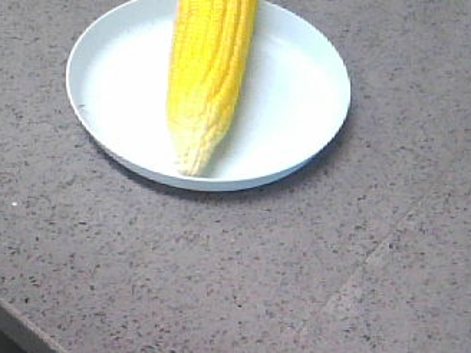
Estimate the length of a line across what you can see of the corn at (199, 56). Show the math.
Physical size ≈ 4.6 cm
Edges: (173, 51), (245, 65)
Apparent size = √((245 − 173)² + (65 − 51)²) = 73 px
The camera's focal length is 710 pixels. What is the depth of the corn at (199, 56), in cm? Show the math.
Distance from the camera = focal length × physical size ÷ apparent size = 710 × 4.6 ÷ 73 = 44.7 cm
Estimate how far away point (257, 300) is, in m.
0.388
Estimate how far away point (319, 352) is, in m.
0.373
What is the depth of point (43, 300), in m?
0.377
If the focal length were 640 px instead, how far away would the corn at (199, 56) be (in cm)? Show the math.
Distance from the camera = focal length × physical size ÷ apparent size = 640 × 4.6 ÷ 73 = 40.3 cm
